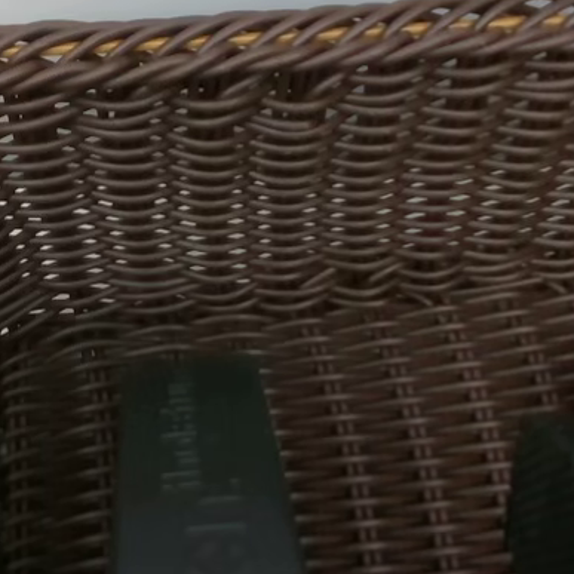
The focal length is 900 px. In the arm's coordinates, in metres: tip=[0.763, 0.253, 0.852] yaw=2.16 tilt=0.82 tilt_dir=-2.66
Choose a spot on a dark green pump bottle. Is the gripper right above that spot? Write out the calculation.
Dark green pump bottle: pixel (193, 469)
Going straight down, the gripper lands at: (188, 492)
Gap right in the picture ≈ 0.002 m
Gap up in the picture ≈ 0.005 m
Picture right, in the arm's axes = (cos(yaw), sin(yaw)) = (cos(2.16), sin(2.16)) = (-0.556, 0.831)
Picture up, in the arm's axes = (-sin(yaw), cos(yaw)) = (-0.831, -0.556)
Move = gap right × picture right + gap up × picture up = 0.002 × (-0.556, 0.831) + 0.005 × (-0.831, -0.556) = (-0.005, -0.001) m
New position = tip + move = (0.763, 0.253) + (-0.005, -0.001) = (0.758, 0.252) m
Distance to move = √((-0.005)² + (-0.001)²) = 0.005 m
Lined up (within 0.02 m)? 0.005 < 0.02, so yes
